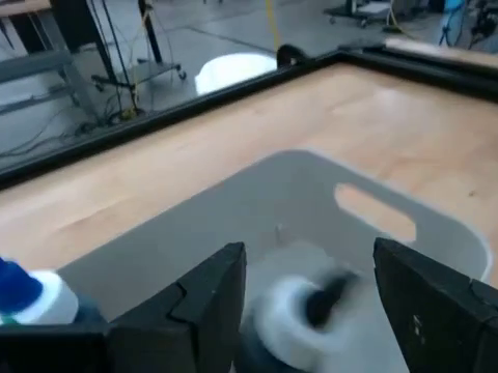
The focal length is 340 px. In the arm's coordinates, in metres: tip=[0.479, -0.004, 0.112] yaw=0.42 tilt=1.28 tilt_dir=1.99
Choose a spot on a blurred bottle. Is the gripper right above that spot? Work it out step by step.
Blurred bottle: pixel (295, 305)
Spot straight below the gripper: (300, 354)
Gap right in the picture ~ -0.002 m
Gap up in the picture ~ 0.020 m
Picture right, in the arm's axes = (cos(yaw), sin(yaw)) = (cos(0.42), sin(0.42)) = (0.913, 0.408)
Picture up, in the arm's axes = (-sin(yaw), cos(yaw)) = (-0.408, 0.913)
Move = gap right * picture right + gap up * picture up = -0.002 * (0.913, 0.408) + 0.020 * (-0.408, 0.913) = (-0.010, 0.017) m
New position = tip + move = (0.479, -0.004) + (-0.010, 0.017) = (0.469, 0.013) m
Distance to move = sqrt((-0.010)**2 + 0.017**2) = 0.01972 m
Lined up (within 0.02 m)? 0.01972 < 0.02, so yes
